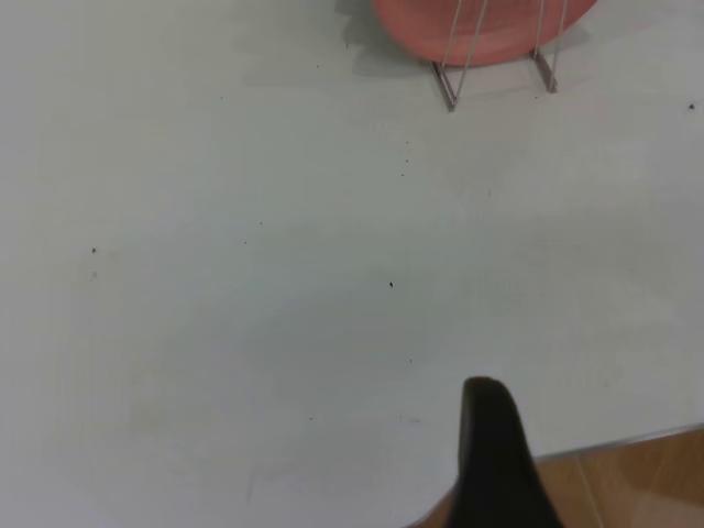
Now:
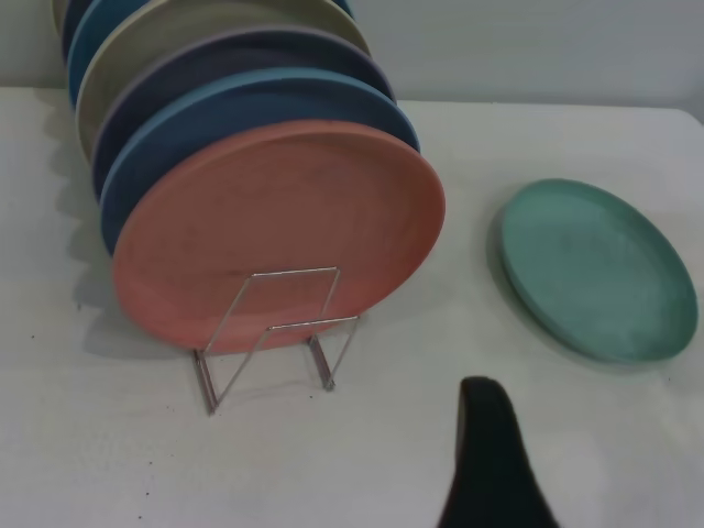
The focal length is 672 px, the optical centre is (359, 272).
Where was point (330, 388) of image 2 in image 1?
[553, 91]
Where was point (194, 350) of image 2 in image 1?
[434, 65]
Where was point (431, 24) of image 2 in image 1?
out of view
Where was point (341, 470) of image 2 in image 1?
[565, 147]
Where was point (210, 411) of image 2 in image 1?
[451, 109]
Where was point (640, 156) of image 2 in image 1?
out of view
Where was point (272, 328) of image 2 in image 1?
[498, 42]
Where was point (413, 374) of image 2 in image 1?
[633, 76]
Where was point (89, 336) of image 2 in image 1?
[356, 63]
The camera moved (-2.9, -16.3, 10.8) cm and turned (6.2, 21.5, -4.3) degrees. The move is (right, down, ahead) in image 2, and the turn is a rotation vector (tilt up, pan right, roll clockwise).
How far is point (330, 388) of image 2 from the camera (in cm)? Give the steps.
In image 1: (553, 91)
Lens distortion: small
Without the rotation = (553, 91) rotated by (-6.2, -21.5, 4.3) degrees = (304, 178)
Disparity in y = 178 - 388 = -210 px
Pixels from centre = 178 - 272 = -94 px
Depth = (focal length * move down - pixels from centre * move ahead) / disparity = (672 * (-16.3) - (-94) * 10.8) / (-210) = (-10953.6 - (-1015.2)) / (-210) = -9938.4 / (-210) = 47.3 cm
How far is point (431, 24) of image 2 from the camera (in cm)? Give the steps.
In image 1: out of view, so can't triangulate
Depth: about 63.6 cm
